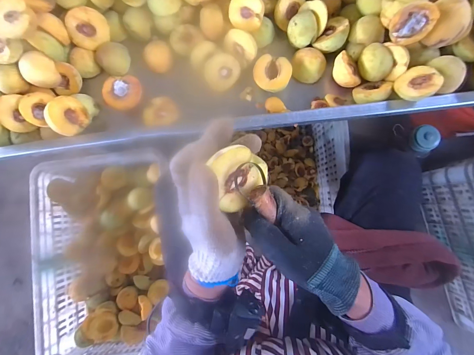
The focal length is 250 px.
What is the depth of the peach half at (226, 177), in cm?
25.3
